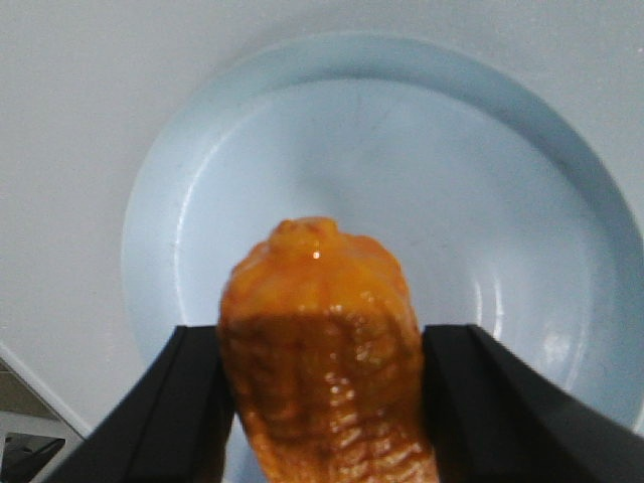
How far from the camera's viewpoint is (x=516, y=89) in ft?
0.474

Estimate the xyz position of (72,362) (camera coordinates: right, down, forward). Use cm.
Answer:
(-12.0, 6.5, 24.4)

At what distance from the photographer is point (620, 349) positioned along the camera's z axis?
15.4 centimetres

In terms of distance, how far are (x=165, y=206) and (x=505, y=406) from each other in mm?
149

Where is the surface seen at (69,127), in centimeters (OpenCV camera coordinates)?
(-10.5, -4.3, 21.2)

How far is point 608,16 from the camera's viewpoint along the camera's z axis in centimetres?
13.7

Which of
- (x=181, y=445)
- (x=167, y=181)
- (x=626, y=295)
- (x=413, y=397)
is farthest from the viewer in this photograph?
(x=167, y=181)

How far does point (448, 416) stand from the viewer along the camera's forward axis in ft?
0.299

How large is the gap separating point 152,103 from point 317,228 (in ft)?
0.407

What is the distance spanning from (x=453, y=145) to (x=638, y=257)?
0.203 ft

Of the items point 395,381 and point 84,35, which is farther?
point 84,35

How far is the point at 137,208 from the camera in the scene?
0.194 metres

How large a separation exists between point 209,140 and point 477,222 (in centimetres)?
10.2

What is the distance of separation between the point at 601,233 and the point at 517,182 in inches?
1.11

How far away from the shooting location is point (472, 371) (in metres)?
0.096

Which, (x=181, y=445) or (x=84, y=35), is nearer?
(x=181, y=445)

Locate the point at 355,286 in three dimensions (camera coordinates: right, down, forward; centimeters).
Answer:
(0.7, 1.1, 9.4)

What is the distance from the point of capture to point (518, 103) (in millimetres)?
146

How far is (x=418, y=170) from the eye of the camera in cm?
16.0

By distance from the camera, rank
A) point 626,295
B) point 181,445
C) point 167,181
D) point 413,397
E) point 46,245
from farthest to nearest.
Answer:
point 46,245 → point 167,181 → point 626,295 → point 413,397 → point 181,445

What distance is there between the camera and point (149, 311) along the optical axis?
205 millimetres

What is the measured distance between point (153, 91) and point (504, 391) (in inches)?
6.51

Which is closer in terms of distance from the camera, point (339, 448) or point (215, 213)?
point (339, 448)
